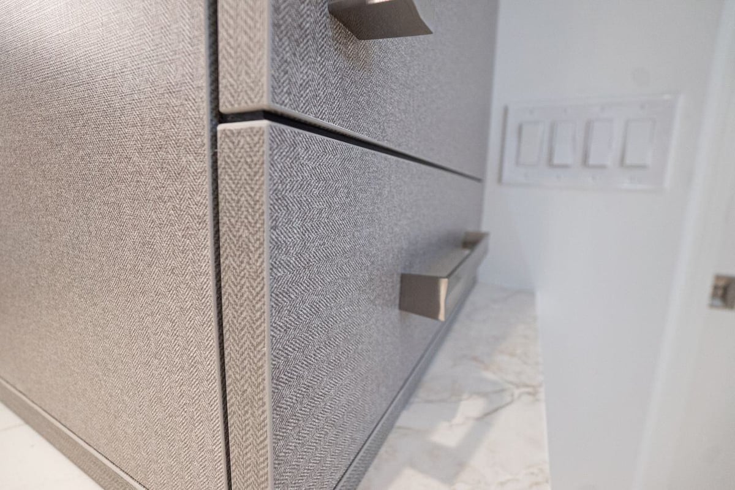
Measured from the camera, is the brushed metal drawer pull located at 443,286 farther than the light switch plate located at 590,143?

no

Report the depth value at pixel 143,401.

7.8 in

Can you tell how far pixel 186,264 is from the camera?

6.7 in

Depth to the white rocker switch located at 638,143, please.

18.7 in

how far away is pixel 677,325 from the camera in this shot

20.0 in

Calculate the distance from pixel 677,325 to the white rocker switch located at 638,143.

9.8 in

